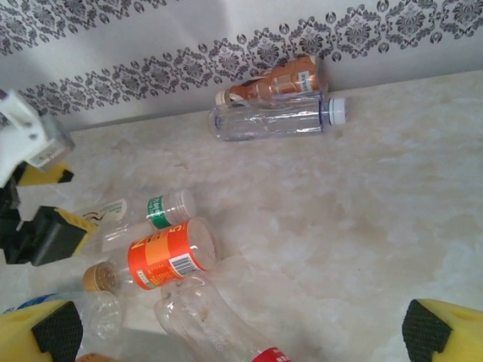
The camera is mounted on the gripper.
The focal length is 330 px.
Operator: Does the orange-labelled bottle at [161, 255] come before or after the image centre in a right-to-left scan?
Robot: after
Operator: Moving a pointer rightward across the image, is the red-labelled bottle at [249, 356] reached after the orange-labelled bottle at [161, 255]?
Robot: yes
